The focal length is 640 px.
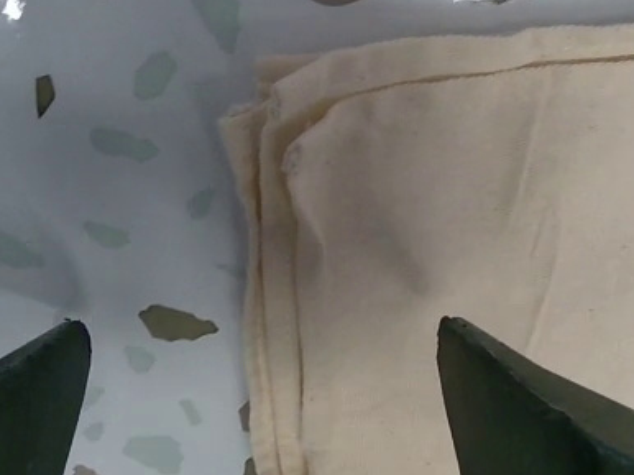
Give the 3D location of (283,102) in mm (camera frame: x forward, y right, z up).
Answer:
(114, -6, 24)

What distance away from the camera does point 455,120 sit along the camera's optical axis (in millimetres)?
137

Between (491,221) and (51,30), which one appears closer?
(51,30)

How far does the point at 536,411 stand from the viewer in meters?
0.09

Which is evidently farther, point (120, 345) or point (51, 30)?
point (120, 345)

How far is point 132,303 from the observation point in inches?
6.13

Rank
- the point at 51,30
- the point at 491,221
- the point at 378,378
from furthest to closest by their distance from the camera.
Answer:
1. the point at 378,378
2. the point at 491,221
3. the point at 51,30

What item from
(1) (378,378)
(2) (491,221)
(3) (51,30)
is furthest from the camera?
(1) (378,378)

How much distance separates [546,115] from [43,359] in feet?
0.38

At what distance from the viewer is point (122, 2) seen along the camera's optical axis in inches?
4.64

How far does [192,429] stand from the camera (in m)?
0.18

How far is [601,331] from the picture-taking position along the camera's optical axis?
18.0 centimetres

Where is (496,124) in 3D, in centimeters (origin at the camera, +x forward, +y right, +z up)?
(14.1, 3.9, 2.5)

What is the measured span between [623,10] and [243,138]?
8.2 cm

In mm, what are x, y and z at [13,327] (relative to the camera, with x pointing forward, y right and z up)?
(155, -75, -22)

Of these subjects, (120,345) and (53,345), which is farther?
(120,345)

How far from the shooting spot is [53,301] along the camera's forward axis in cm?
15.3

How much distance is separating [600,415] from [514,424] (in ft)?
0.04

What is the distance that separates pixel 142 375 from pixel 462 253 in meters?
0.09

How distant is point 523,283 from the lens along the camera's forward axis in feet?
0.55

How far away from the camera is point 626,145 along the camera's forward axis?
0.482 feet

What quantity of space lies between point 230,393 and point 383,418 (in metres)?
0.05

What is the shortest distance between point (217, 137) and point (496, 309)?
0.09 meters
